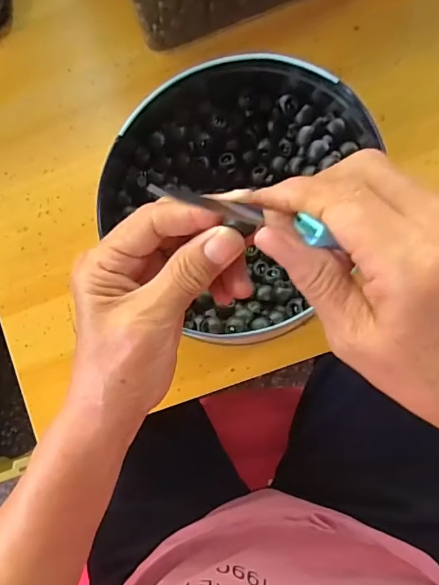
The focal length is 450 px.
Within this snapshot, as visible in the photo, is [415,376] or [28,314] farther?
[28,314]

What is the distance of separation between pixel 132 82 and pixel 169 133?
9.2 centimetres

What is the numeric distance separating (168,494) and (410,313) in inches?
14.49

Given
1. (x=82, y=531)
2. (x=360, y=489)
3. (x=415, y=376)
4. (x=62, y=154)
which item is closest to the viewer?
(x=415, y=376)

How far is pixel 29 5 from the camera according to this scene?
1.396 ft

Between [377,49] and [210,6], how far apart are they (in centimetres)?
14.1

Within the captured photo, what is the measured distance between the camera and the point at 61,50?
416mm

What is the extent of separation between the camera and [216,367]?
0.365 meters

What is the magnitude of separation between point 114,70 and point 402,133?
0.809 feet

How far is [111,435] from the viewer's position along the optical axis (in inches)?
9.53

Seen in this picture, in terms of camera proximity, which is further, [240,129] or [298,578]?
[240,129]

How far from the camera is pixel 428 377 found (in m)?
0.198

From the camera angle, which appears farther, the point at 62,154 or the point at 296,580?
the point at 62,154

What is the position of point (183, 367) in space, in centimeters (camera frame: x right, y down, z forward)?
(-3.2, 6.3, 36.6)

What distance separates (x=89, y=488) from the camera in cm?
25.2

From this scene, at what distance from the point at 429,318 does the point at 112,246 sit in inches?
5.51

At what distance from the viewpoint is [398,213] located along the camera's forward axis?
0.196 metres

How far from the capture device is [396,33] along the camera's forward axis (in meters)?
0.419

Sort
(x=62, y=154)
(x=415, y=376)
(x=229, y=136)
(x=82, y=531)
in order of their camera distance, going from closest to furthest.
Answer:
1. (x=415, y=376)
2. (x=82, y=531)
3. (x=229, y=136)
4. (x=62, y=154)

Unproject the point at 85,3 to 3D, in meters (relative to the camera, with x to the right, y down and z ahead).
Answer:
(-0.125, -0.258, 0.423)

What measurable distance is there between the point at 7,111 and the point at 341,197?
1.132 ft

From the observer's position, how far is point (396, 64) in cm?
41.2

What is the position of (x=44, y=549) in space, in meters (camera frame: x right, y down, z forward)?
(-0.111, 0.163, 0.258)
